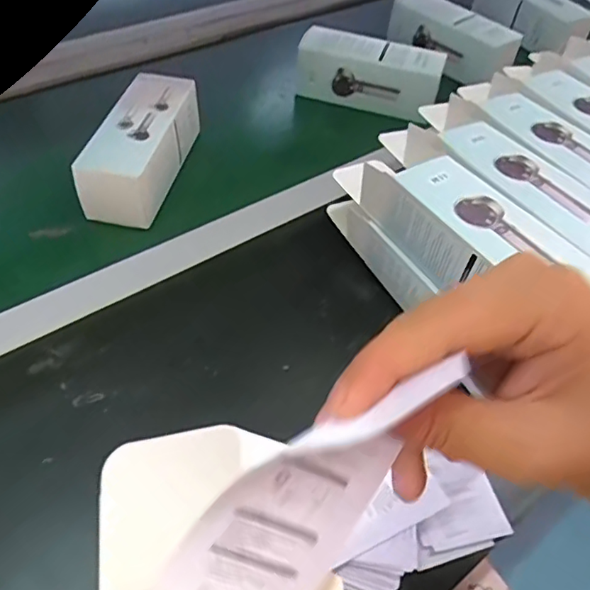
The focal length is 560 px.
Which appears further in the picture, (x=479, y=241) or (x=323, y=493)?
(x=479, y=241)

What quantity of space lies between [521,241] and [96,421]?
0.303 metres

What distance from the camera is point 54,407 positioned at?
0.384 meters

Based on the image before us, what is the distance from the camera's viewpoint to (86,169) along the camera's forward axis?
18.31 inches

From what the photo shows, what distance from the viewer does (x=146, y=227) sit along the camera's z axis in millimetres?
502

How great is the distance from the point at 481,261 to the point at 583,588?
33.5 centimetres

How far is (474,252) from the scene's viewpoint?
1.137 ft

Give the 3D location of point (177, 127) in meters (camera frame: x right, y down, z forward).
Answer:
(-0.112, -0.159, 0.534)

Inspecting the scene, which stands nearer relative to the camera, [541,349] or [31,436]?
[541,349]

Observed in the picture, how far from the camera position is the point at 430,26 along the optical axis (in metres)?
0.687

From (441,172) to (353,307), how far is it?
132 mm

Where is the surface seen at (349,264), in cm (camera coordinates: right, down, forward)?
(4.7, -2.7, 48.4)

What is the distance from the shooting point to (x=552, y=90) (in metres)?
0.468

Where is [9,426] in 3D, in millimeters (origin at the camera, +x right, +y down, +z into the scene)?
(-190, 88, 374)

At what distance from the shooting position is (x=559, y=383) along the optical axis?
0.534 feet

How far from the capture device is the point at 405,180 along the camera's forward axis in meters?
0.374

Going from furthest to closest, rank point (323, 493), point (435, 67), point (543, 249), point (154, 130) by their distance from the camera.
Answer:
point (435, 67), point (154, 130), point (543, 249), point (323, 493)

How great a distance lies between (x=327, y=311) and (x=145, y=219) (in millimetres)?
184

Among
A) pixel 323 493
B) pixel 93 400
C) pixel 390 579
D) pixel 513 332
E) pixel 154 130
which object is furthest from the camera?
pixel 154 130

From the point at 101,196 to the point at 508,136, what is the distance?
33.3 centimetres

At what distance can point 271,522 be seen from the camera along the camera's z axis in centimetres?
17.2

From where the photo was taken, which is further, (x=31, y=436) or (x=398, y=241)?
(x=398, y=241)

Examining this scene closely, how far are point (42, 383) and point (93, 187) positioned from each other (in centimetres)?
17.4
